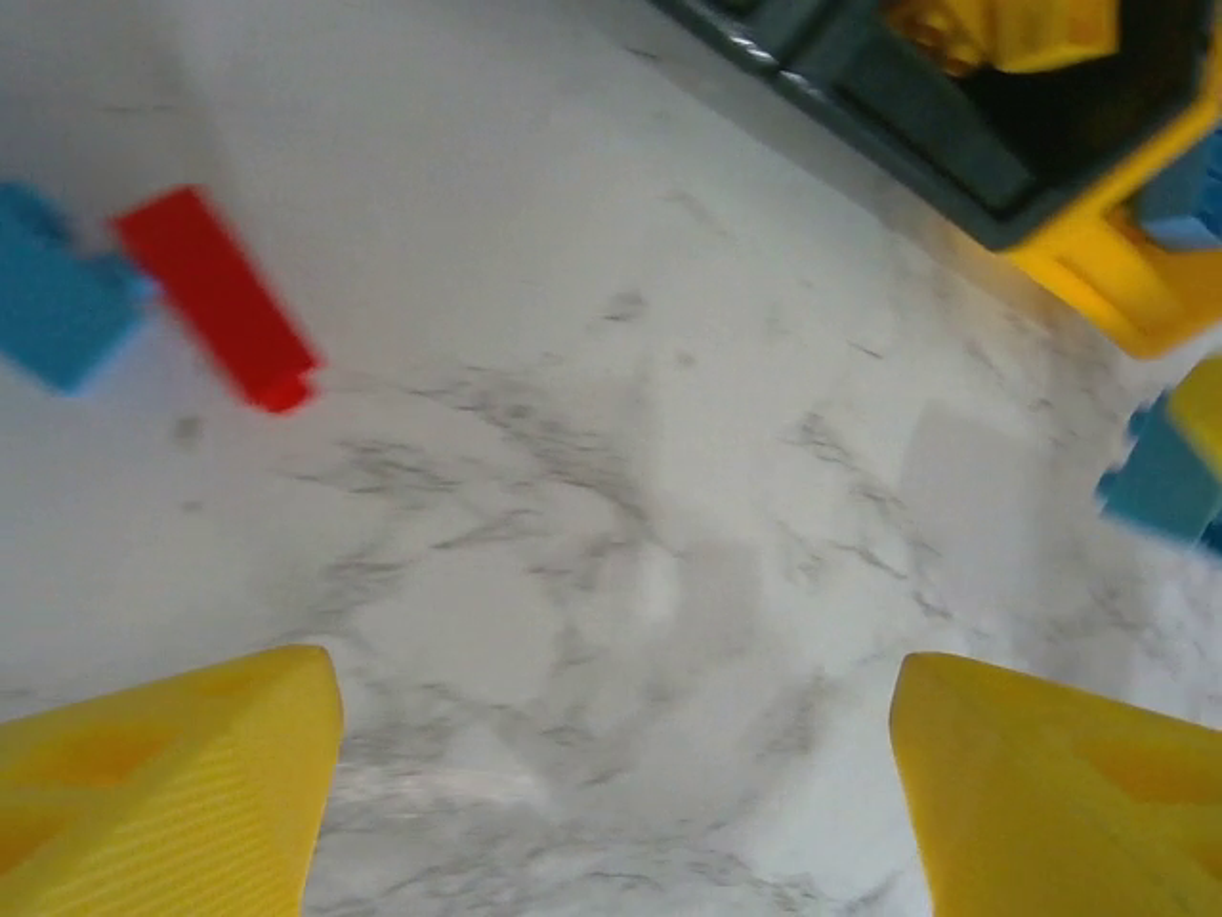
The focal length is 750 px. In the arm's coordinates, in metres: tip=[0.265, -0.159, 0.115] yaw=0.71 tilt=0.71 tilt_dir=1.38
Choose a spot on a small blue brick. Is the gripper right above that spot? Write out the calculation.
Small blue brick: at (69, 306)
Going straight down, the gripper lands at: (376, 538)
Error right in the image ≈ -0.058 m
Error up in the image ≈ 0.050 m
Image right, in the arm's axes = (cos(yaw), sin(yaw)) = (cos(0.71), sin(0.71)) = (0.758, 0.652)
Image up, in the arm's axes = (-sin(yaw), cos(yaw)) = (-0.652, 0.758)
Move = error right · image right + error up · image up = -0.058 · (0.758, 0.652) + 0.050 · (-0.652, 0.758) = (-0.077, 0.000) m
Goal = tip + move = (0.265, -0.159) + (-0.077, 0.000) = (0.188, -0.159) m
Length of the move = √((-0.077)² + 0.000²) = 0.077 m
Lined up (within 0.02 m)? 0.077 ≥ 0.02, so no
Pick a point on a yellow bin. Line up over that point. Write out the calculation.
Yellow bin: at (1152, 297)
Going straight down, the gripper lands at: (376, 538)
Error right in the image ≈ 0.292 m
Error up in the image ≈ 0.075 m
Image right, in the arm's axes = (cos(yaw), sin(yaw)) = (cos(0.71), sin(0.71)) = (0.758, 0.652)
Image up, in the arm's axes = (-sin(yaw), cos(yaw)) = (-0.652, 0.758)
Move = error right · image right + error up · image up = 0.292 · (0.758, 0.652) + 0.075 · (-0.652, 0.758) = (0.172, 0.247) m
Goal = tip + move = (0.265, -0.159) + (0.172, 0.247) = (0.437, 0.088) m
Length of the move = √(0.172² + 0.247²) = 0.301 m
Already lined up (within 0.02 m)? 0.301 ≥ 0.02, so no
